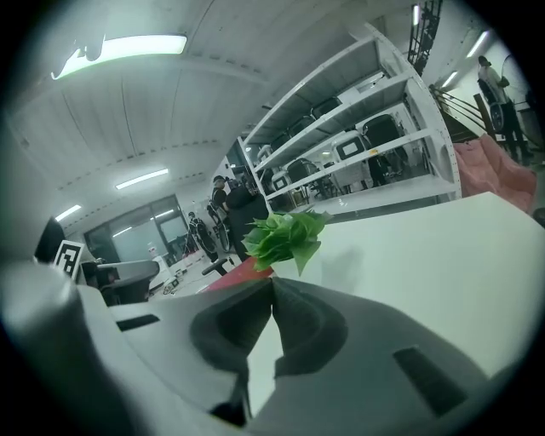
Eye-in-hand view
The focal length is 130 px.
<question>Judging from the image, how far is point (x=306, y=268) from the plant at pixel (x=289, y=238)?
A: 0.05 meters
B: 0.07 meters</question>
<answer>B</answer>
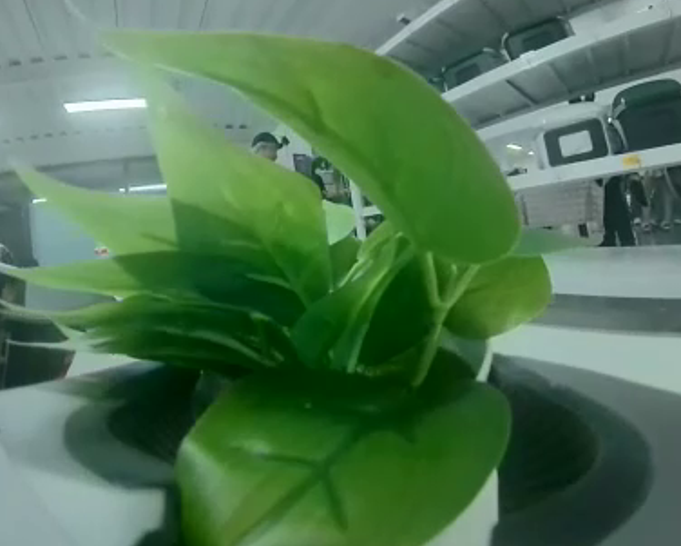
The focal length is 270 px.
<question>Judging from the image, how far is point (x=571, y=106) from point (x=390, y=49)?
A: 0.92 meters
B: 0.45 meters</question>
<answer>A</answer>
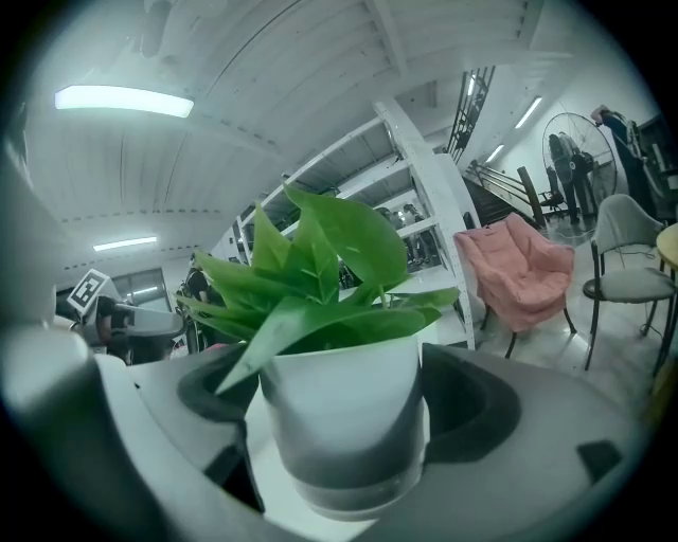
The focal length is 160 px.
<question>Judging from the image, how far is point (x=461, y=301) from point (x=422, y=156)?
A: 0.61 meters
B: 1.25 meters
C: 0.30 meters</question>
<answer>B</answer>
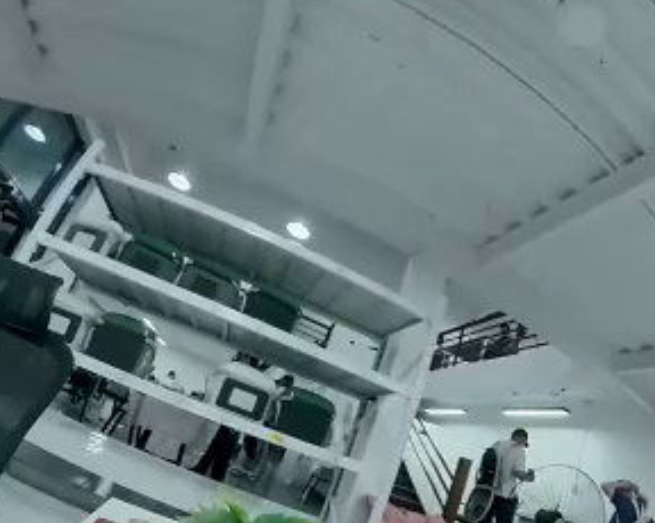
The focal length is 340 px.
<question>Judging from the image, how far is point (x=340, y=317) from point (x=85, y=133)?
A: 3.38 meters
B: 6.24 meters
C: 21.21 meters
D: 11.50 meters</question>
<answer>B</answer>
